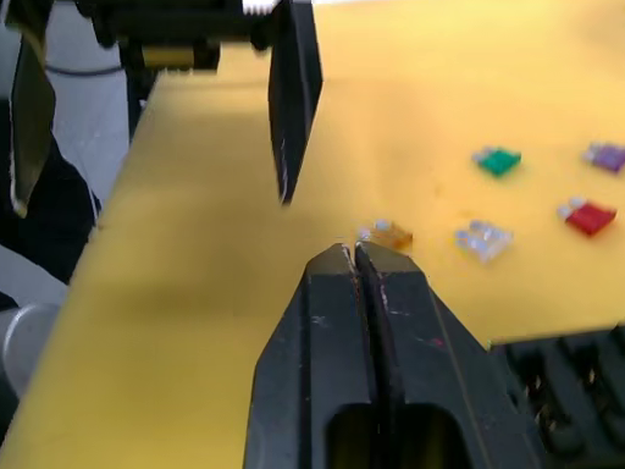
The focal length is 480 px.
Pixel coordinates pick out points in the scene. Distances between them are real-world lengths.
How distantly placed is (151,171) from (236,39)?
0.114 metres

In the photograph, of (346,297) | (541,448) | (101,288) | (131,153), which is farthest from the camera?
(131,153)

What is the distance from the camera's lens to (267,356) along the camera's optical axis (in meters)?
0.066

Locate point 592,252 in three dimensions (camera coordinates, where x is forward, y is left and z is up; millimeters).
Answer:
(198, -117, -7)

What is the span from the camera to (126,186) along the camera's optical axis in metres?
0.248

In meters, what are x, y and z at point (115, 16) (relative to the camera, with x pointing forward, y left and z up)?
(0.152, 0.064, 0.071)

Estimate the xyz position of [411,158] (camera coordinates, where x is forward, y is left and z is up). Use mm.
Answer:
(248, -52, 40)

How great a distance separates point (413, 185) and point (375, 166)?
0.075ft

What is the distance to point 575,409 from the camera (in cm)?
12.0

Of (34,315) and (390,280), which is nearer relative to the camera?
(390,280)

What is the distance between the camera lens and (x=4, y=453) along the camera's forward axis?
0.508 feet

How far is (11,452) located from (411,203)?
181mm

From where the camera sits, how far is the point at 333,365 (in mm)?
63

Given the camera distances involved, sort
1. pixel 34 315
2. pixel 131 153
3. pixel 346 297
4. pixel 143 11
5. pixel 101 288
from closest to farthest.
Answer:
pixel 346 297 → pixel 143 11 → pixel 101 288 → pixel 131 153 → pixel 34 315

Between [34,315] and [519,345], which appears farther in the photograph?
[34,315]

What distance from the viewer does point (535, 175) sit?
0.768 feet

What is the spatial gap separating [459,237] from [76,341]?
0.160 m

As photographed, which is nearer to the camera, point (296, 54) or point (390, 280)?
point (390, 280)

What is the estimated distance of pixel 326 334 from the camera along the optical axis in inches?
2.61

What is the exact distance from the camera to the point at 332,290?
7.3 centimetres

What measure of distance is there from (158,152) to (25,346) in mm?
193

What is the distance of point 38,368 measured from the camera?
0.579 feet

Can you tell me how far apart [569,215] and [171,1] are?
0.181 meters
